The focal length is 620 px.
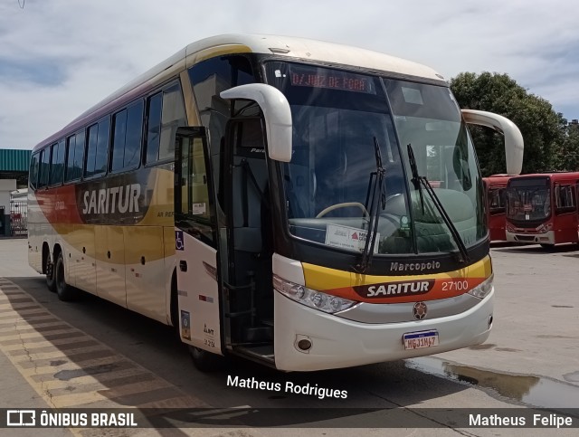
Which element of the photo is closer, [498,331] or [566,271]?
[498,331]

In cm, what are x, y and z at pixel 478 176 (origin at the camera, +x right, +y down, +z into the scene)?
(193, -42, 634)

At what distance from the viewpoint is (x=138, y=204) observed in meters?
8.17

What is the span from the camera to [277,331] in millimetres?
5234

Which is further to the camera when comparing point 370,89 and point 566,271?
point 566,271

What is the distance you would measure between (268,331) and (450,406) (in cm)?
178

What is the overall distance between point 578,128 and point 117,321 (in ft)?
165

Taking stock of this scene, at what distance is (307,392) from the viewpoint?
614 centimetres

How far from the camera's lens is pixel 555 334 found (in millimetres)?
8891

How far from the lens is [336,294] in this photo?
202 inches

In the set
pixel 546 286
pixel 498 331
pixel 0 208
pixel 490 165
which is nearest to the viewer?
pixel 498 331

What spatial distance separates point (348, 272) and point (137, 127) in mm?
4507

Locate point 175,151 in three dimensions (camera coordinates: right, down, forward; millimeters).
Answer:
(-1232, -721, 6688)

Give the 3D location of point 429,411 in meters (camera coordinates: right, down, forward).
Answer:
(1.23, 1.70, 5.49)

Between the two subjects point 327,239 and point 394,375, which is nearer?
point 327,239

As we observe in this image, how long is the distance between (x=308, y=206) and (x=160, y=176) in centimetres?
271

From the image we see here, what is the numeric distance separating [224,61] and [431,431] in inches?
150

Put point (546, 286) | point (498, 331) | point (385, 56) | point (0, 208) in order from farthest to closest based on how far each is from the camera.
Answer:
1. point (0, 208)
2. point (546, 286)
3. point (498, 331)
4. point (385, 56)

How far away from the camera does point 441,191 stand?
5883 millimetres

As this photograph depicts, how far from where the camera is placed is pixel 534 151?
33062 millimetres

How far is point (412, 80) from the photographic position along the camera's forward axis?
6285 mm

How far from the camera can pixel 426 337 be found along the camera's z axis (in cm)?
548

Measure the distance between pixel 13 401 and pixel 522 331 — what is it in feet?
22.4
